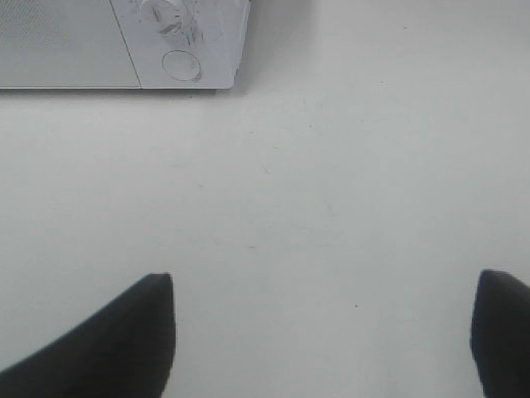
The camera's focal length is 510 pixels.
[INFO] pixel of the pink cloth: No pink cloth in view.
[INFO] microwave (x, y): (118, 15)
